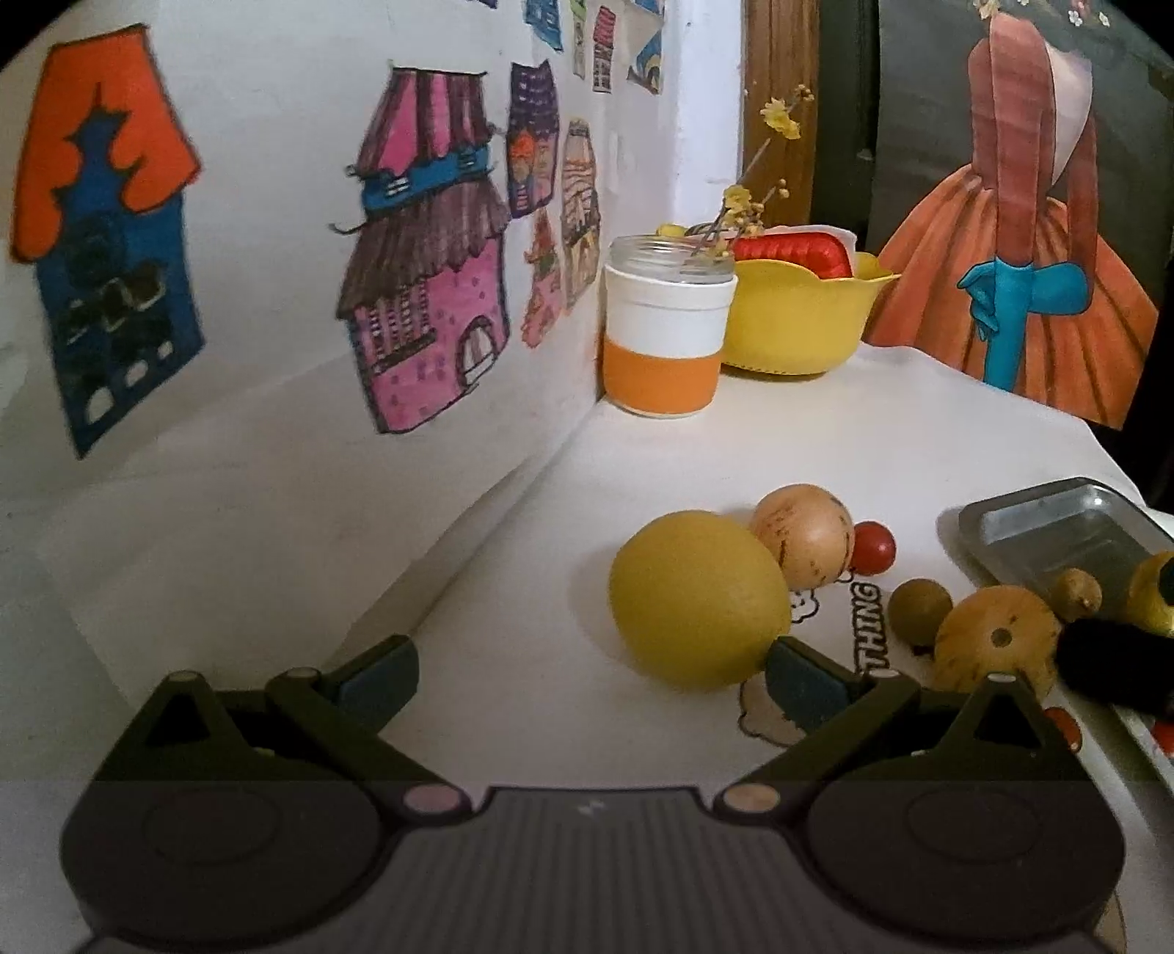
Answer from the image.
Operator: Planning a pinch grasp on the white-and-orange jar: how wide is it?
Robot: The white-and-orange jar is roughly 7.4 centimeters across.
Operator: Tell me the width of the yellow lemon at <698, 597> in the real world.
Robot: The true width of the yellow lemon at <698, 597> is 5.3 centimeters.
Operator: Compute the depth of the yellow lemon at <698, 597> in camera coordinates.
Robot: The scene depth at the yellow lemon at <698, 597> is 15.4 centimeters.
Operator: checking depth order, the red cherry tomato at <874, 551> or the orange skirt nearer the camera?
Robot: Of the two, the red cherry tomato at <874, 551> and the orange skirt, the one nearest the camera is the red cherry tomato.
